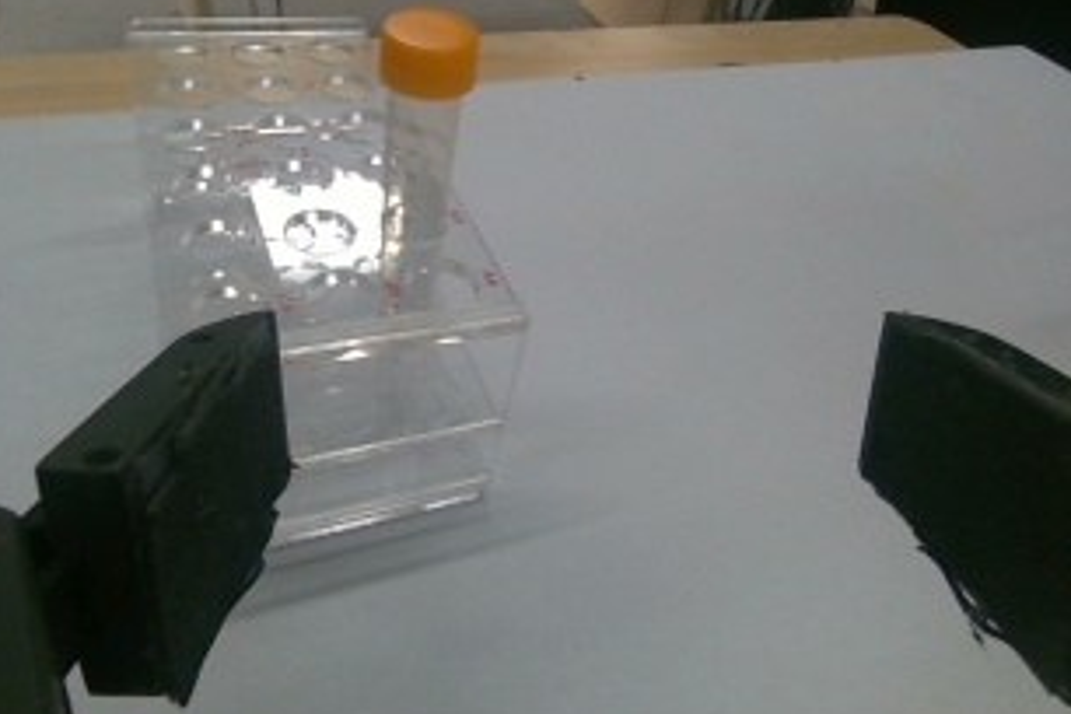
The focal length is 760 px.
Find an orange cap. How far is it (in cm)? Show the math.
Pixel: (432, 36)
Edge pixels: (384, 49), (475, 58)
Size in pixels = √((475 − 384)² + (58 − 49)²) = 91 px
True size ≈ 1.9 cm
Depth = focal length × true size ÷ size in pixels = 760 × 1.9 ÷ 91 = 15.9 cm
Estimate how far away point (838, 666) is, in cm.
20.2
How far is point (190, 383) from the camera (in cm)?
7.7
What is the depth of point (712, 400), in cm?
26.5
